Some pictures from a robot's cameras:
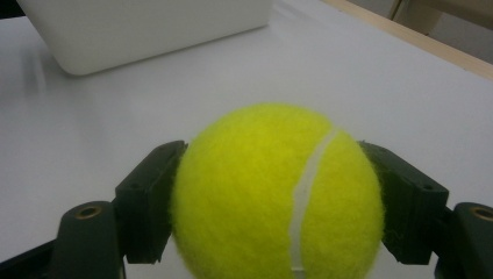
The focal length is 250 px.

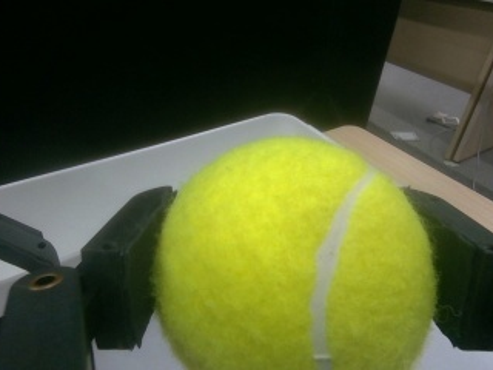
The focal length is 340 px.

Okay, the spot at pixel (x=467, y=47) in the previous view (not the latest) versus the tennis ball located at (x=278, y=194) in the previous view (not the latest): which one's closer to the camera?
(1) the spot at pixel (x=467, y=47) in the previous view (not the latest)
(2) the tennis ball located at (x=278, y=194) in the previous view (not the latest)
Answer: (2)
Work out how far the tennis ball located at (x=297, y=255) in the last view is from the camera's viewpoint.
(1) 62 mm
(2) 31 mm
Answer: (1)
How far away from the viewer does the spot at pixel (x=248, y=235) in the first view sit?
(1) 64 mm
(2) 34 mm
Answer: (1)
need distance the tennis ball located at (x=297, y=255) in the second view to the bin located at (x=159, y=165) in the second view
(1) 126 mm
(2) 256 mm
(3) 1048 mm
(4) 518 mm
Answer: (2)
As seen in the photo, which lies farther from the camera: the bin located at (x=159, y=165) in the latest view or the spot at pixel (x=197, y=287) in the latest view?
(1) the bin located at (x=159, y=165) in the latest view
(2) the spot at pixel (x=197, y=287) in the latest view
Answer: (1)
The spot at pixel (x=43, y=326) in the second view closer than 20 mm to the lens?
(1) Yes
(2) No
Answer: (2)
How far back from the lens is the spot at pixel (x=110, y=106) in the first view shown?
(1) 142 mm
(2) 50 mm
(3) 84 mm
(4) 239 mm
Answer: (4)
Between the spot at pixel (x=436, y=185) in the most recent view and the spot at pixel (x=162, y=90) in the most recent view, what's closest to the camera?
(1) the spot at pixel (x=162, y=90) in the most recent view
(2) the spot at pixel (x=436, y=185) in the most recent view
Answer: (2)
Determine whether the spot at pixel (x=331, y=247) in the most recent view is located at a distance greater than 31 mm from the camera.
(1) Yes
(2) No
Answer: (1)
